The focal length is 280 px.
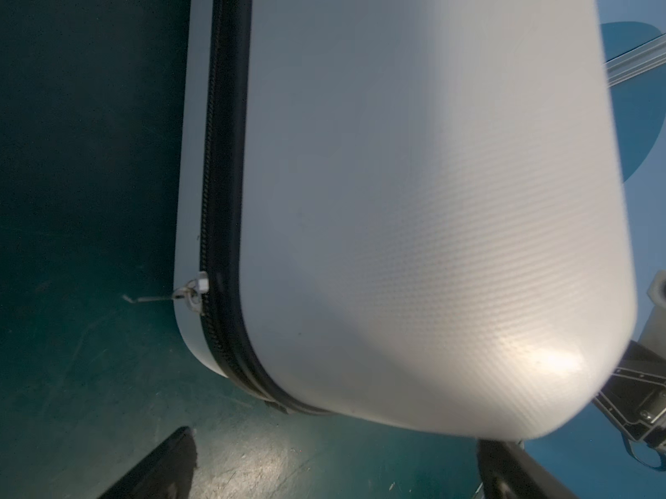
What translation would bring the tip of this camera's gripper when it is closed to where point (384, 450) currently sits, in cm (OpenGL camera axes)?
(6.0, -16.4, -22.1)

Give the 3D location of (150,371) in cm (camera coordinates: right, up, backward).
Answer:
(-11.5, -7.2, -17.4)

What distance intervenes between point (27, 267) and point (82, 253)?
0.02m

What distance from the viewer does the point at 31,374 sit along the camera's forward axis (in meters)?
0.14

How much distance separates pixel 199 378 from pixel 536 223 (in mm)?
211

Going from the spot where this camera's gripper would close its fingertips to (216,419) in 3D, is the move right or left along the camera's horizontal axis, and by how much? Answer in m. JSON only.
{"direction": "left", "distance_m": 0.084}

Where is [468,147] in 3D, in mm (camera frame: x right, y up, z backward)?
(28, 19, -58)

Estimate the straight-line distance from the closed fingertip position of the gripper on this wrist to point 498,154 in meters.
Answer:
0.09

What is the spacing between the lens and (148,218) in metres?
0.19

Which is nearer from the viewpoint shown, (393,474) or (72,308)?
(72,308)

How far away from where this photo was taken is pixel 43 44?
6.54 inches

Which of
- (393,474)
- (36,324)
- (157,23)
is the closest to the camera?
(36,324)

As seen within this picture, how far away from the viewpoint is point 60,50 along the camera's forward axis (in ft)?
0.56

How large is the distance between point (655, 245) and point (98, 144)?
87.3 centimetres

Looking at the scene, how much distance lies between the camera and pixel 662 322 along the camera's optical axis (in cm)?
25.3

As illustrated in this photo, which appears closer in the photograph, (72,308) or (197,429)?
(72,308)

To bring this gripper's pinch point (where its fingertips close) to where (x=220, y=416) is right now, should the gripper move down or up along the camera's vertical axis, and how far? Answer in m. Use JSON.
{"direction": "down", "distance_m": 0.057}

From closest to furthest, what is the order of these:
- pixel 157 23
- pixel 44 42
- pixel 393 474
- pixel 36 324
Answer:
pixel 36 324 < pixel 44 42 < pixel 157 23 < pixel 393 474

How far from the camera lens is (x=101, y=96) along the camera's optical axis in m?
0.18

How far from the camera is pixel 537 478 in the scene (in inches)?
2.48

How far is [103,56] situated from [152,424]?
21.9 centimetres

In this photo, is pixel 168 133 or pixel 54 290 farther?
pixel 168 133

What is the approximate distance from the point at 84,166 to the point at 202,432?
0.17 meters

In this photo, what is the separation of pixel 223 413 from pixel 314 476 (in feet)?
0.37

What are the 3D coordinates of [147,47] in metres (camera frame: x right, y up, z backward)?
(-0.129, 0.131, -0.203)

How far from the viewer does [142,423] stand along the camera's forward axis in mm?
167

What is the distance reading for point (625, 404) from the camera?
0.773 feet
